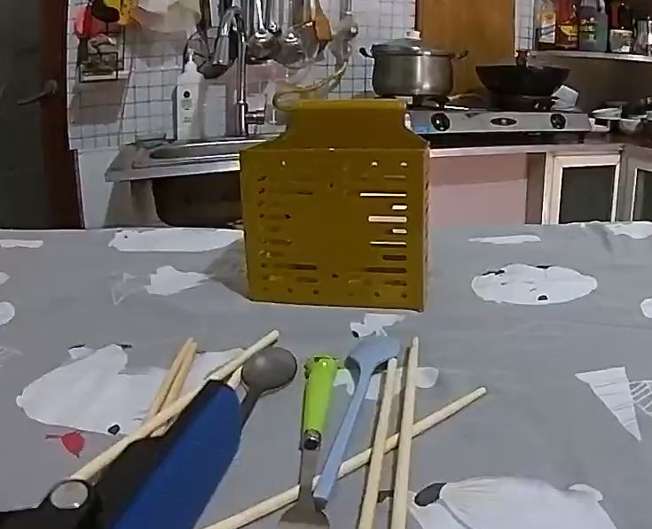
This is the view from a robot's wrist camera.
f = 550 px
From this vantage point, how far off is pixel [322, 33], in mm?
1677 mm
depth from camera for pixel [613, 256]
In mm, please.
513 mm
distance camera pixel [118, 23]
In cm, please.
149.1 cm
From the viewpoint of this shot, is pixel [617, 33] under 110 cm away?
nope
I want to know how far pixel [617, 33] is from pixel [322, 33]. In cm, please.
115.8 cm
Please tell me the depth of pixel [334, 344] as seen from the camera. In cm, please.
38.9 cm
